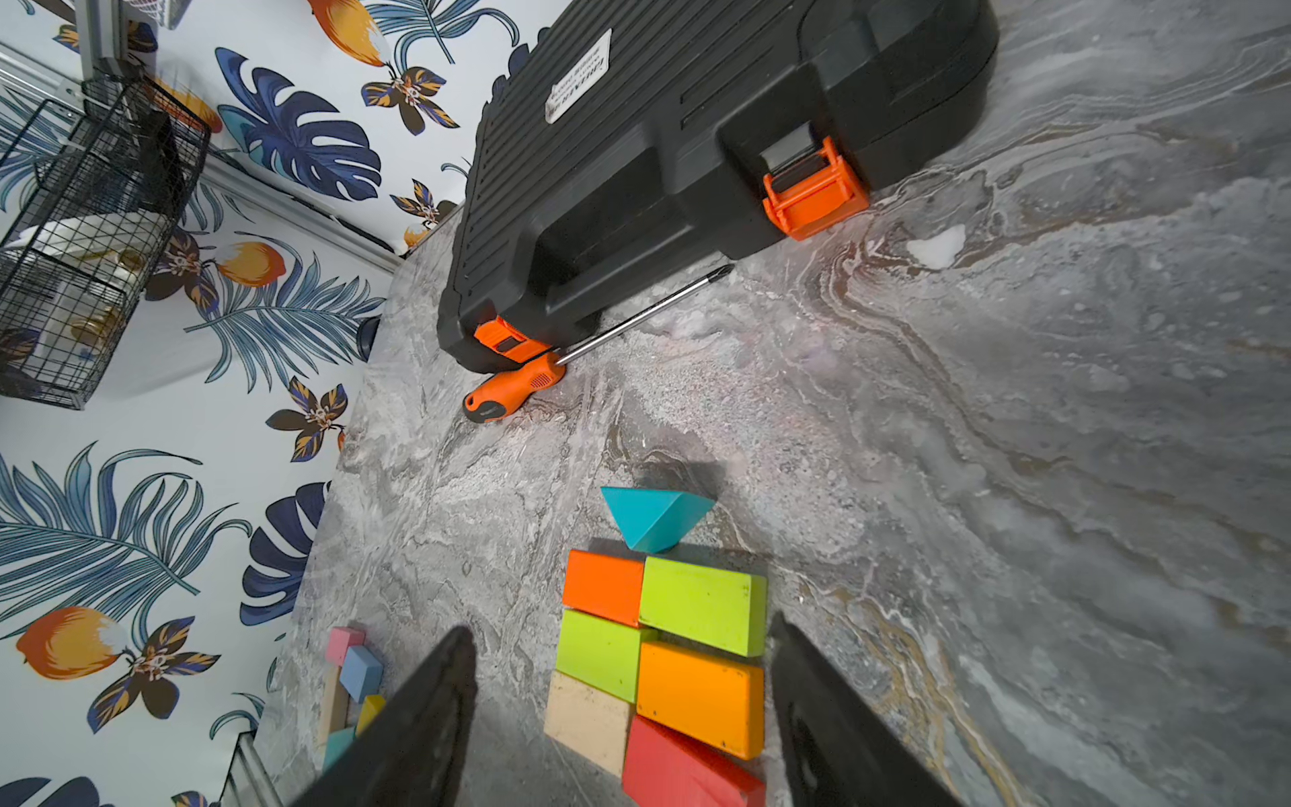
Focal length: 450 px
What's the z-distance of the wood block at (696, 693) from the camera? About 7.7 in
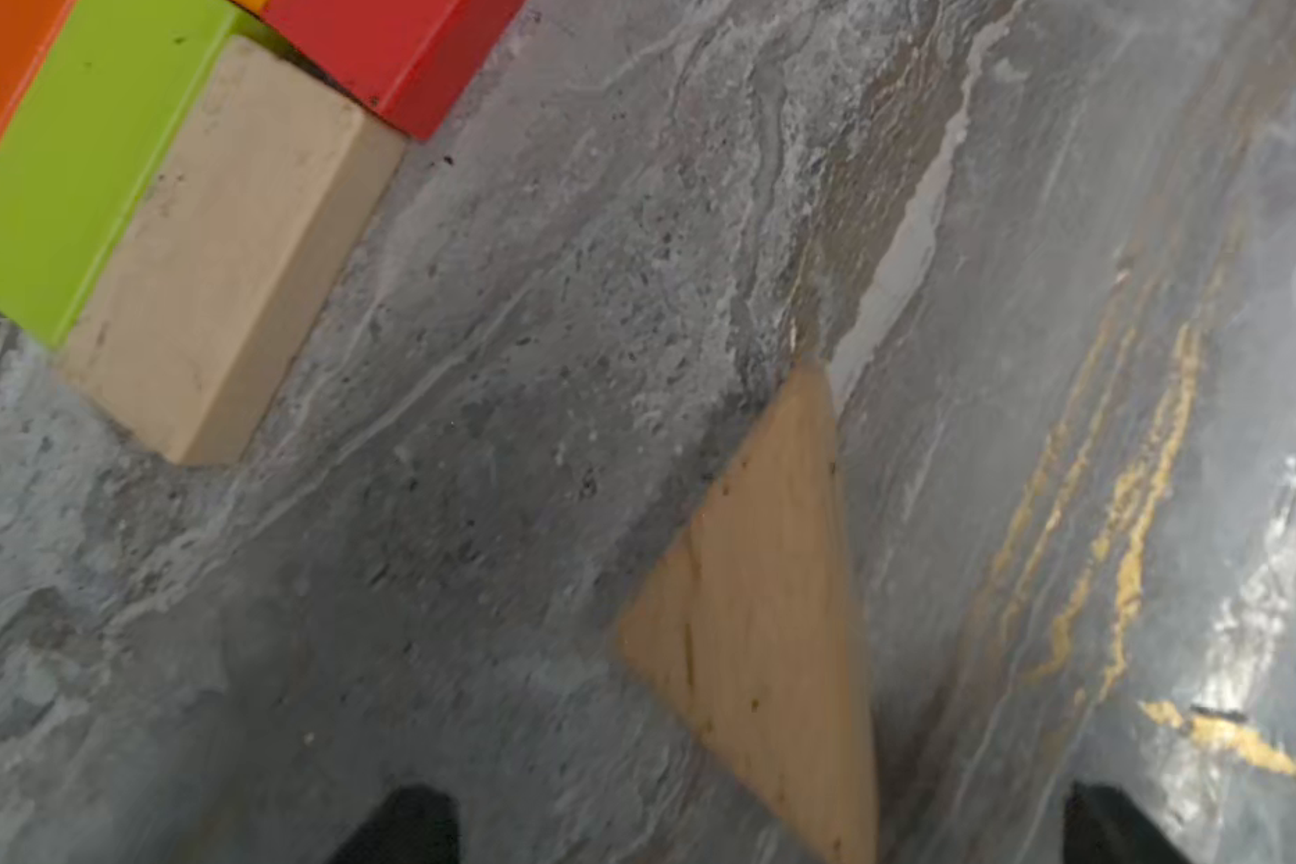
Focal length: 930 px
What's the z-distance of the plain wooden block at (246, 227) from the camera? About 5.7 in
